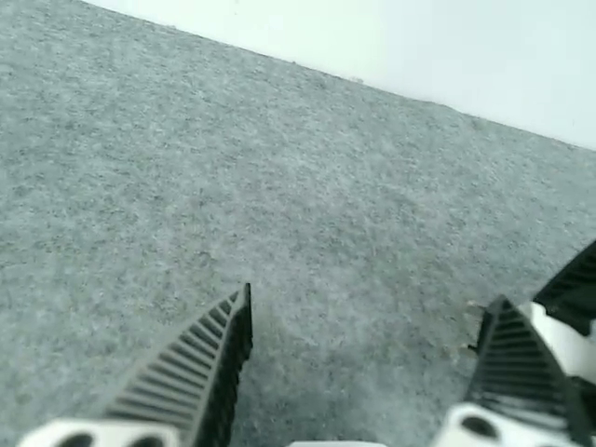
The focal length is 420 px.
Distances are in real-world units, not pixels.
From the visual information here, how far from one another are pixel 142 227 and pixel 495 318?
0.14 m

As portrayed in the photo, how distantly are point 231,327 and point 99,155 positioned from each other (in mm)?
135

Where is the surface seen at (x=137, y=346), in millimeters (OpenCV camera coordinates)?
(-58, 48, 164)

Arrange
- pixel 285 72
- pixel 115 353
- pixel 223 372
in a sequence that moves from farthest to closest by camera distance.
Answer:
pixel 285 72
pixel 115 353
pixel 223 372

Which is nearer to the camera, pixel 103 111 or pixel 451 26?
pixel 103 111

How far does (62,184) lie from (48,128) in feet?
0.11

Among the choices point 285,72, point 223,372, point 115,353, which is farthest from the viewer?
point 285,72

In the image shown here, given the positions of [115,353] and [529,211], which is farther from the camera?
[529,211]

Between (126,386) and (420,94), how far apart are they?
328mm

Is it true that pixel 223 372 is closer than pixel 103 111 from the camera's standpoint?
Yes

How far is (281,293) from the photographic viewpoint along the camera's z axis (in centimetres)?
19.5

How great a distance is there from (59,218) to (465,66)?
30.9cm

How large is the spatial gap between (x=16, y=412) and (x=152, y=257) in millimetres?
72

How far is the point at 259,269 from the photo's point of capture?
0.647ft

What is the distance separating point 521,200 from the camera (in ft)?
0.95

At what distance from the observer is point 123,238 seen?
0.18 meters

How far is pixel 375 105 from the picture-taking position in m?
0.28

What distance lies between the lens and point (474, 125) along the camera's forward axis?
1.032 feet

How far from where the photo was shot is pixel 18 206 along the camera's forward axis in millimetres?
176

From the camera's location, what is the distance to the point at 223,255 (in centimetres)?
19.4

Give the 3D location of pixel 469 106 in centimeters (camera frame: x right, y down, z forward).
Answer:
(15.4, -9.8, 36.0)

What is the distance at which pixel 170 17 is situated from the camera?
287 millimetres

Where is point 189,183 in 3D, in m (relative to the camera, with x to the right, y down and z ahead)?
(-0.048, -0.019, 0.206)
